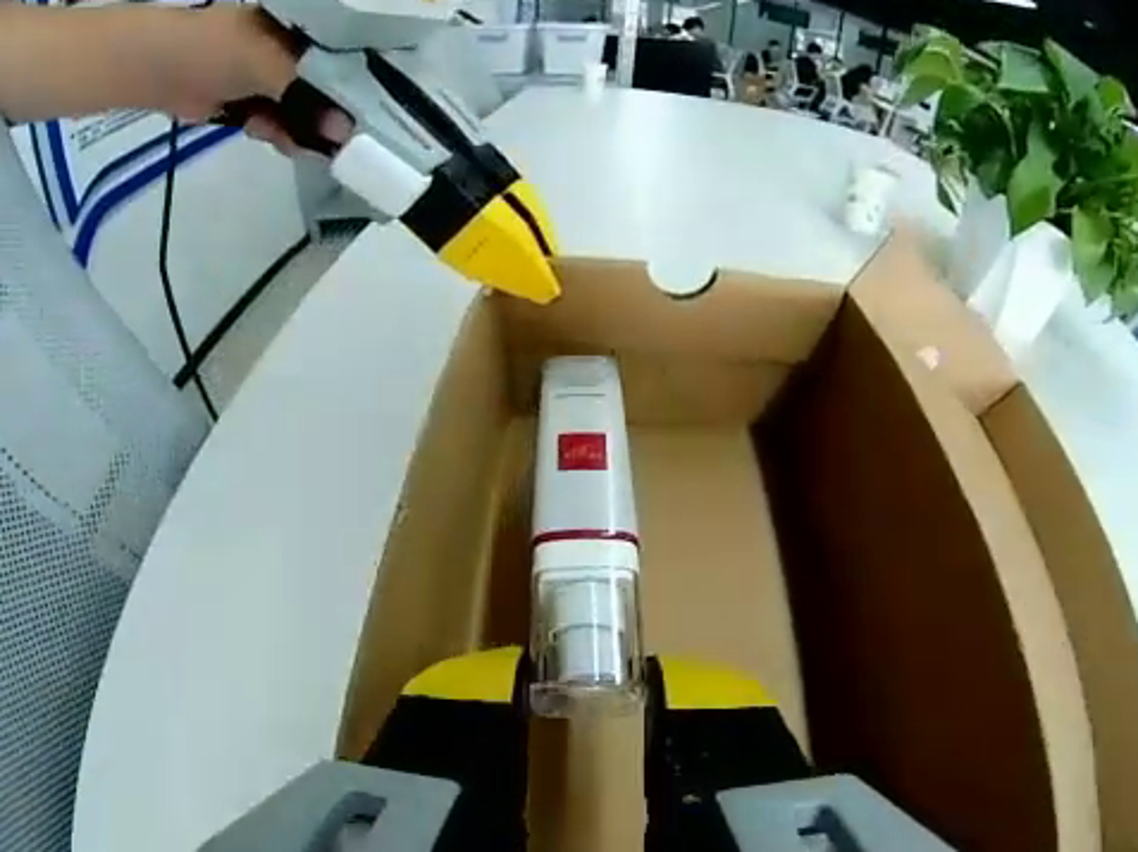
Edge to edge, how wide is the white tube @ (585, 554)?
25 millimeters
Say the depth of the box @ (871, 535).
160 millimeters
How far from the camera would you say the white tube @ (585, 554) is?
118 millimeters
